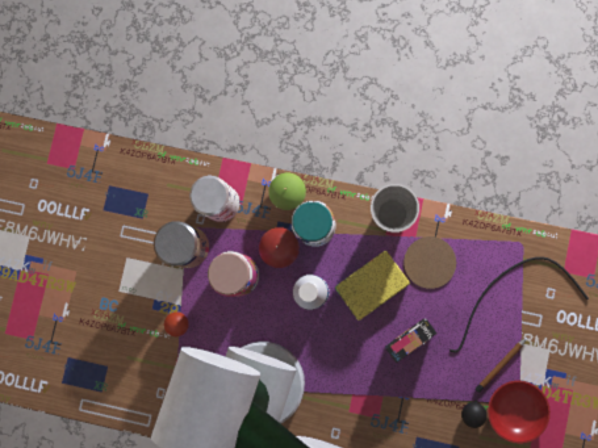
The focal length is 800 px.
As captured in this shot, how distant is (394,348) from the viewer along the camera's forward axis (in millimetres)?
1319

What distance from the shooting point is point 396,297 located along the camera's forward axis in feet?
4.582

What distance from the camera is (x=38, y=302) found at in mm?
1445

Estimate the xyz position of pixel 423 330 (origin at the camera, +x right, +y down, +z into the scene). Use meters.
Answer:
(0.206, 0.175, 1.318)

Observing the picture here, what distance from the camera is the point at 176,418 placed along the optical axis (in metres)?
1.004

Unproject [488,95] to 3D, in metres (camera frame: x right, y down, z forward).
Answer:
(0.538, -0.366, 2.262)

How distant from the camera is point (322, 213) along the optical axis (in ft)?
4.326

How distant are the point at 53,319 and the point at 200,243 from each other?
1.049ft

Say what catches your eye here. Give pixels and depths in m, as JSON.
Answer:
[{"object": "ball", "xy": [176, 323], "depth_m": 1.379}, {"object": "can", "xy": [180, 245], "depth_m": 1.322}, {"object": "jar", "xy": [233, 275], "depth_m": 1.307}]

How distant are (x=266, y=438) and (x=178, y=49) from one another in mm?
1541

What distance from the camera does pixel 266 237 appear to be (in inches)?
53.88

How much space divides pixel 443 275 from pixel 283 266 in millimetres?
279

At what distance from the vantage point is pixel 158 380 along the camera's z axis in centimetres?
141.7

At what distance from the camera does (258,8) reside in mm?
2335

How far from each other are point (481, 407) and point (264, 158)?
45.34 inches
